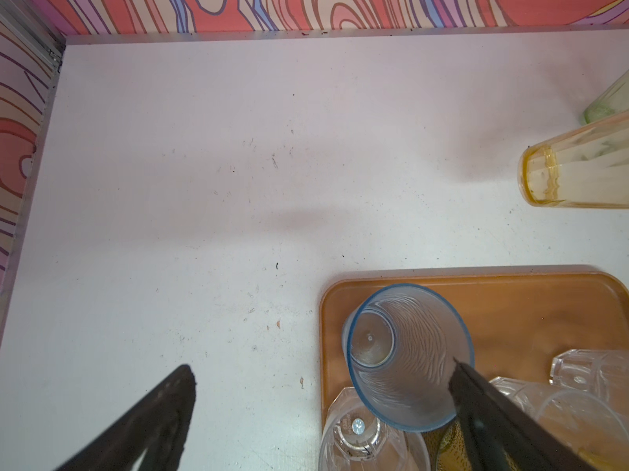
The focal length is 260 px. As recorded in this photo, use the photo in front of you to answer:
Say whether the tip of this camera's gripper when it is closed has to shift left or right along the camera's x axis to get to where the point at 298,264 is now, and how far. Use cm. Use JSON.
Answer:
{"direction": "left", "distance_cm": 2.2}

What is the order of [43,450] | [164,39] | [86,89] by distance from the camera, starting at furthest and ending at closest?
1. [164,39]
2. [86,89]
3. [43,450]

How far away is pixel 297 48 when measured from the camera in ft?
1.369

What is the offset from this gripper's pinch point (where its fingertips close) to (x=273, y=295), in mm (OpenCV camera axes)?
(-51, 17, 223)

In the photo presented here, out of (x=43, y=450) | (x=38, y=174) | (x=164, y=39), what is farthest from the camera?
(x=164, y=39)

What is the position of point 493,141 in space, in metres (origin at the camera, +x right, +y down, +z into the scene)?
(0.263, -0.129, 0.377)

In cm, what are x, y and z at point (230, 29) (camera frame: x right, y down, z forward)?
(-13.9, -32.2, 44.1)

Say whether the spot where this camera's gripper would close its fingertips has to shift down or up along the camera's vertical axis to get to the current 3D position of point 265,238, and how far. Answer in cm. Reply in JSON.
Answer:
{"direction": "up", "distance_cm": 4.6}

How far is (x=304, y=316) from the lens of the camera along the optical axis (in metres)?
0.311

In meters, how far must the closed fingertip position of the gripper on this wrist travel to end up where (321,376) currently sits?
0.214

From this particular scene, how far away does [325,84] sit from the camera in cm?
40.0

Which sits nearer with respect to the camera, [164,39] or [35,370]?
[35,370]

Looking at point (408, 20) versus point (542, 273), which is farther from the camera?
point (408, 20)

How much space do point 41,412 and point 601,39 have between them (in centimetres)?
93.1

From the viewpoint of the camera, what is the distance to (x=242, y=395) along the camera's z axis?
0.954ft

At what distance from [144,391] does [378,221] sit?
0.321 m

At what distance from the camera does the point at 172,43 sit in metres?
0.417

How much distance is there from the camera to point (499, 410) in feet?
0.220

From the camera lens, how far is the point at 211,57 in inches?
16.15

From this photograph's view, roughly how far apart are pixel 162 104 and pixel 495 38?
0.541 meters

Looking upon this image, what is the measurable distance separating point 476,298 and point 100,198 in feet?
1.598

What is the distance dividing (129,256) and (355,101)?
14.21 inches

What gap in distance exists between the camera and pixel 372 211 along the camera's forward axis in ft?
1.138

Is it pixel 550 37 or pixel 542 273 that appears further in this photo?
pixel 550 37

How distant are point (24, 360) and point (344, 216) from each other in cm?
38.6

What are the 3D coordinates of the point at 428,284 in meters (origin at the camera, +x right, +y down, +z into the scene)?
(0.140, 0.056, 0.320)

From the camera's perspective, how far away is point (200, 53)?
41.2 centimetres
